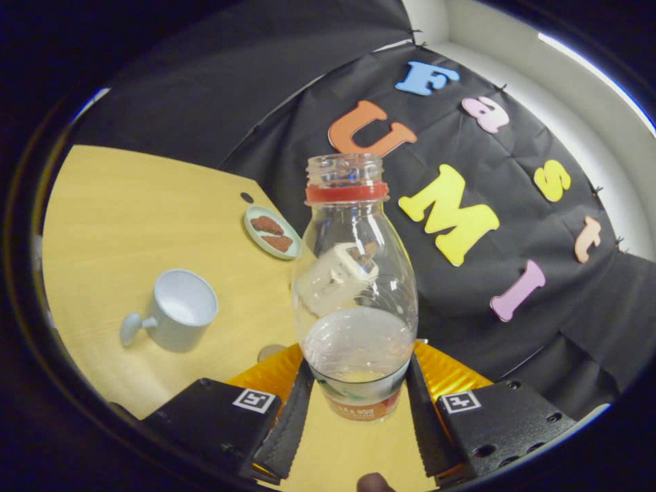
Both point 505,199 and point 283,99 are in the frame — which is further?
point 283,99

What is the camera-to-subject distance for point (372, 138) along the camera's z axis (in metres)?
0.835

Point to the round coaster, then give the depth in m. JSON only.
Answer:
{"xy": [272, 232], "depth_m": 0.689}

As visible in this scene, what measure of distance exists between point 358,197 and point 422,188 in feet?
2.641

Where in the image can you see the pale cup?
[178, 311]

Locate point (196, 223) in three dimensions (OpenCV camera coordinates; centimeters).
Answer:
(-33.6, -6.6, 49.7)

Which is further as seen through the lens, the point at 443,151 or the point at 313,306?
the point at 443,151

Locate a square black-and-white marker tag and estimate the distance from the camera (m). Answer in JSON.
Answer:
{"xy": [255, 400], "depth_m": 0.065}

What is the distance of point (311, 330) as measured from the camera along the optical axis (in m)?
0.092

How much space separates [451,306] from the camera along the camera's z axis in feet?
2.382

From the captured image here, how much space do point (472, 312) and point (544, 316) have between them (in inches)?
16.16

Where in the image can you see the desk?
(121, 219)

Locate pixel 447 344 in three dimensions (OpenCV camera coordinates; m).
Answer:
(0.474, 0.459, 0.732)

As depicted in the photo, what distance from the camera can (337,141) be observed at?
2.846 ft

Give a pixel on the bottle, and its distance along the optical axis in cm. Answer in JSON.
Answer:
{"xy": [354, 287], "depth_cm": 8.4}

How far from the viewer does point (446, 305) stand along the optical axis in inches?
28.83

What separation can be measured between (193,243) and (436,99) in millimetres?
1179

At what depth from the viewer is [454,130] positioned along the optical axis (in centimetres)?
74.1

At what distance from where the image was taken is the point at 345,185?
83 mm

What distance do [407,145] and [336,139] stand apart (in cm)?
30.3

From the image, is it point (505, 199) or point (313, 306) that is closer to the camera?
point (313, 306)

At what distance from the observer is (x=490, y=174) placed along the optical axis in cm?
70.0
